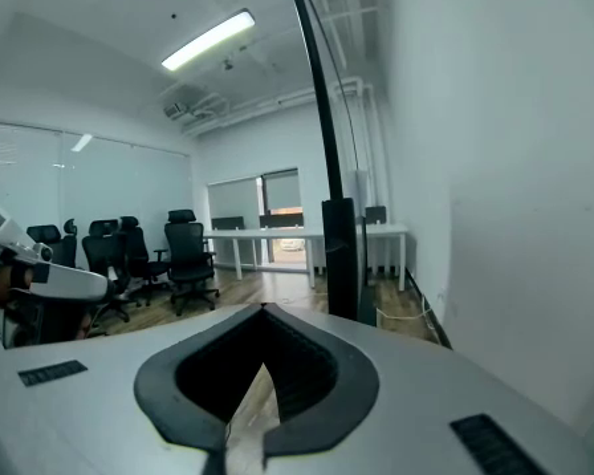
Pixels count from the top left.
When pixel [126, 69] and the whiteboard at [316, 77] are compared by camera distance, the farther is pixel [126, 69].
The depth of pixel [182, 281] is 2.01 m.
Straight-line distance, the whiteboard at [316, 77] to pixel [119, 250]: 2.64 m.
